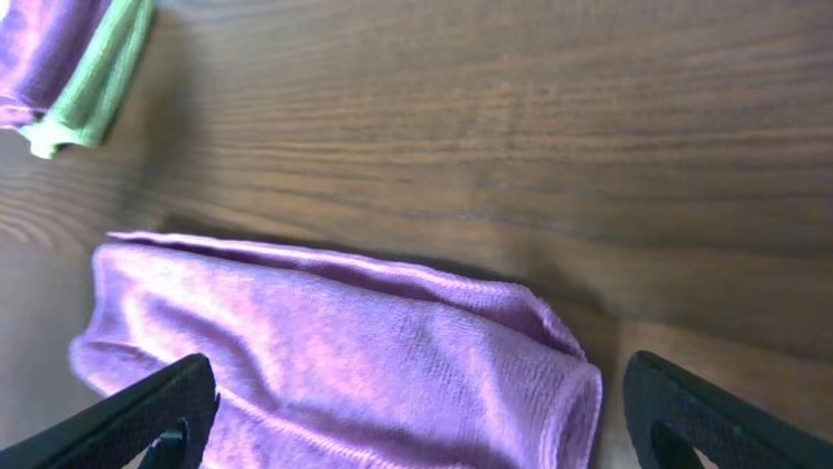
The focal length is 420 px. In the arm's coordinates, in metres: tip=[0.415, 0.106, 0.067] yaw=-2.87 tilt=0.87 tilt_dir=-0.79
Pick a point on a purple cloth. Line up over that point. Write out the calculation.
Purple cloth: at (395, 365)
Going straight down, the gripper lands at: (497, 380)
Error right in the picture: about -0.044 m
Error up in the picture: about 0.005 m
Picture right, in the arm's axes = (cos(yaw), sin(yaw)) = (cos(-2.87), sin(-2.87)) = (-0.963, -0.268)
Picture up, in the arm's axes = (-sin(yaw), cos(yaw)) = (0.268, -0.963)
Move = error right * picture right + error up * picture up = -0.044 * (-0.963, -0.268) + 0.005 * (0.268, -0.963) = (0.044, 0.007) m
Goal = tip + move = (0.415, 0.106) + (0.044, 0.007) = (0.459, 0.113) m
Length of the move = sqrt(0.044^2 + 0.007^2) = 0.045 m
Lined up already (within 0.02 m)? 0.045 >= 0.02, so no
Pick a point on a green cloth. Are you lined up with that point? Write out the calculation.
Green cloth: at (73, 123)
Going straight down, the gripper lands at: (497, 380)
Error right in the picture: about -0.368 m
Error up in the picture: about 0.202 m
Picture right, in the arm's axes = (cos(yaw), sin(yaw)) = (cos(-2.87), sin(-2.87)) = (-0.963, -0.268)
Picture up, in the arm's axes = (-sin(yaw), cos(yaw)) = (0.268, -0.963)
Move = error right * picture right + error up * picture up = -0.368 * (-0.963, -0.268) + 0.202 * (0.268, -0.963) = (0.409, -0.096) m
Goal = tip + move = (0.415, 0.106) + (0.409, -0.096) = (0.824, 0.010) m
Length of the move = sqrt(0.409^2 + (-0.096)^2) = 0.420 m
Lined up (within 0.02 m)? 0.420 >= 0.02, so no
